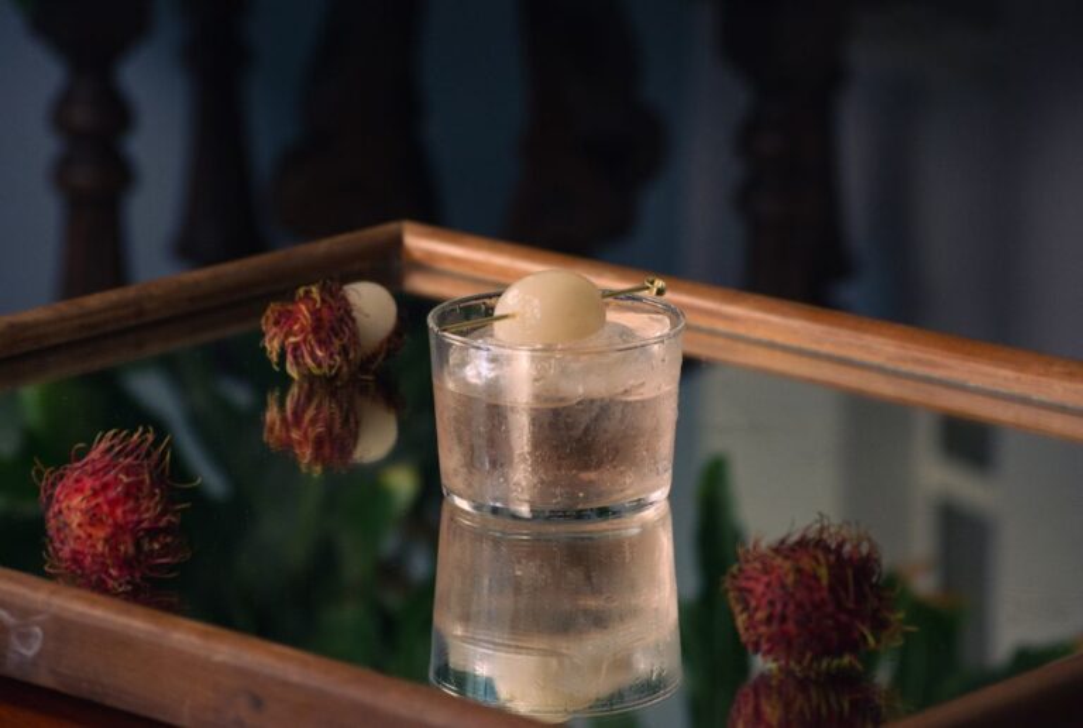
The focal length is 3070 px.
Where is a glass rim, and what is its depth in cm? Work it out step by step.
Location: (556, 347)
Edge pixels: (429, 328), (683, 328)
Apparent span = 683 − 429 = 254 px
True span ≈ 8.6 cm
Depth = focal length × true span ÷ apparent span = 3070 × 8.6 ÷ 254 = 103.9 cm
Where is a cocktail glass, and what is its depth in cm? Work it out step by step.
Location: (556, 412)
Edge pixels: (437, 421), (674, 404)
Apparent span = √((674 − 437)² + (421 − 404)²) = 238 px
True span ≈ 7.7 cm
Depth = focal length × true span ÷ apparent span = 3070 × 7.7 ÷ 238 = 99.3 cm
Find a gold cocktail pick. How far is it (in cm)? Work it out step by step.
Location: (643, 287)
Edge pixels: (440, 329), (663, 284)
Apparent span = √((663 − 440)² + (329 − 284)²) = 227 px
True span ≈ 7.9 cm
Depth = focal length × true span ÷ apparent span = 3070 × 7.9 ÷ 227 = 106.8 cm
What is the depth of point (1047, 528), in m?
1.01
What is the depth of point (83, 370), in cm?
115.9
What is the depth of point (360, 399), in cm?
114.5
